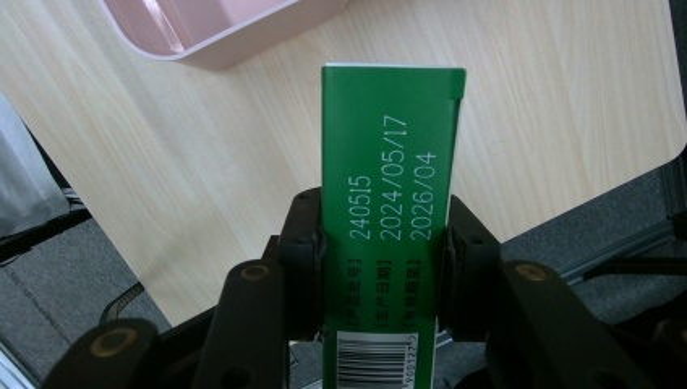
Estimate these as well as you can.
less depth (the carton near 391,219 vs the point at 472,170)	the carton near 391,219
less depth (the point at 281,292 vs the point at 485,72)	the point at 281,292
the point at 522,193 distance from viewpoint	38.2 centimeters
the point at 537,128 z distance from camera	36.6 centimeters
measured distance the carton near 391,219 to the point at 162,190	31.5 centimeters
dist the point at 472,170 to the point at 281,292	33.9 centimeters
